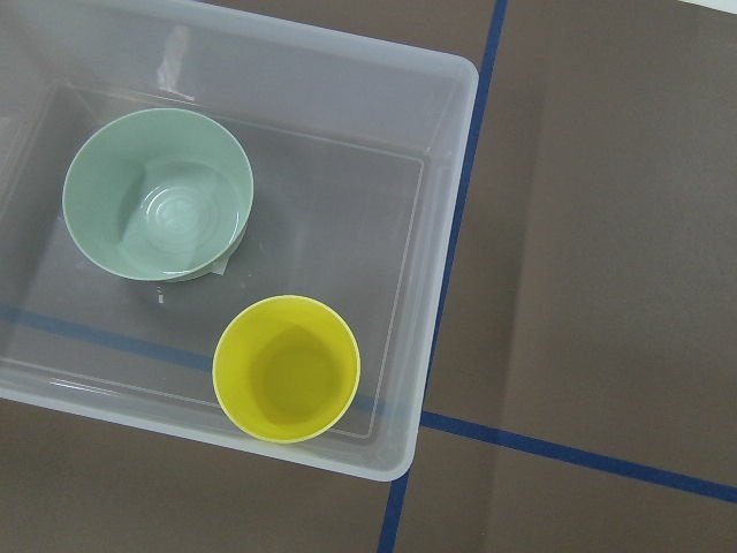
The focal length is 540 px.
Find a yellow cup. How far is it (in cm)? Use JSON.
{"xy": [288, 360], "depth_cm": 36.0}
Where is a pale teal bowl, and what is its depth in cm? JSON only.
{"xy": [157, 201], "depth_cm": 38.7}
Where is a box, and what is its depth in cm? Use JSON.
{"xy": [349, 123], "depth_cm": 39.4}
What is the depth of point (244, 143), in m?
0.40
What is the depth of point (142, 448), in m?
0.34
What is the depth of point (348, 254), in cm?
38.6
